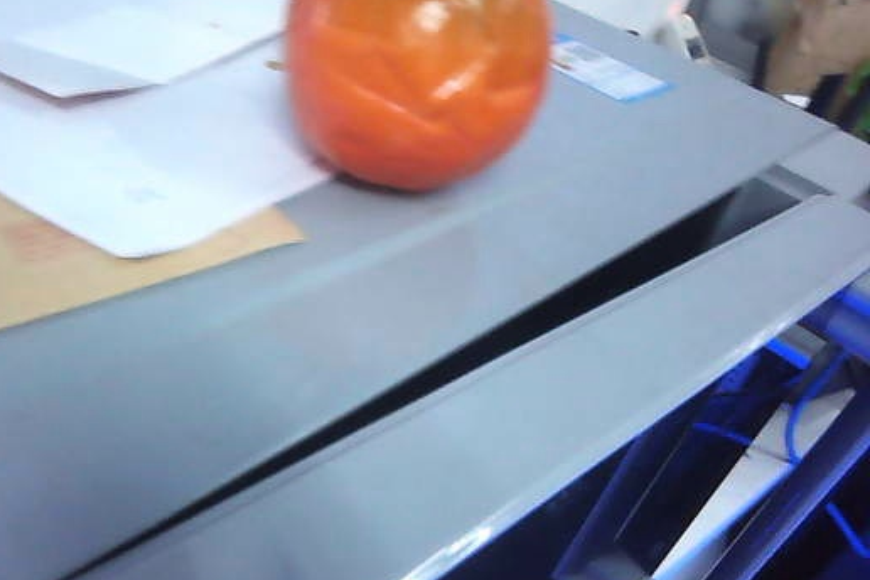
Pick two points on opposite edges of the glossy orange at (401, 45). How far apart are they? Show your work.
Actual span ≈ 6.8 cm
Edges: (287, 45), (548, 45)
Apparent span = 548 - 287 = 261 px
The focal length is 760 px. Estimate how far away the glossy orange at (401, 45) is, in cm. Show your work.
Distance = focal length · actual span / apparent span = 760 · 6.8 / 261 = 19.8 cm
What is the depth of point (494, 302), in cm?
19.8
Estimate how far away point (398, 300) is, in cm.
19.0
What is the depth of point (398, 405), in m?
0.172
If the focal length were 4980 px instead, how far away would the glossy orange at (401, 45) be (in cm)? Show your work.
Distance = focal length · actual span / apparent span = 4980 · 6.8 / 261 = 129.7 cm
